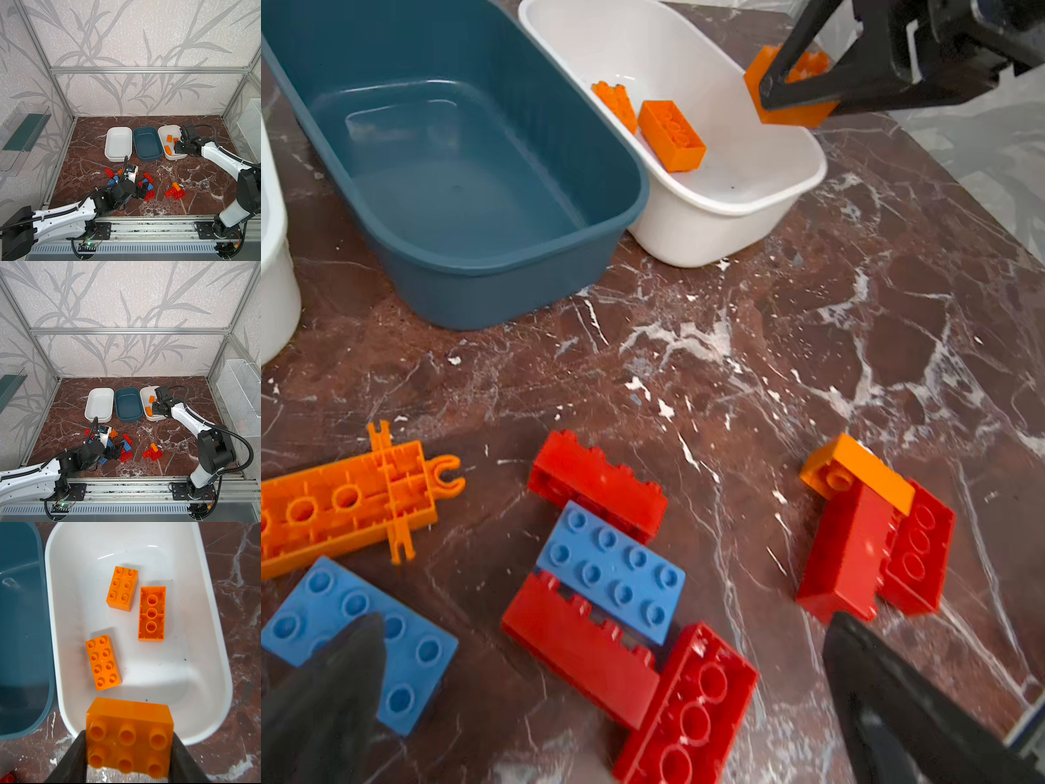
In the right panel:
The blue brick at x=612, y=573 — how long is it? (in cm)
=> 6.4
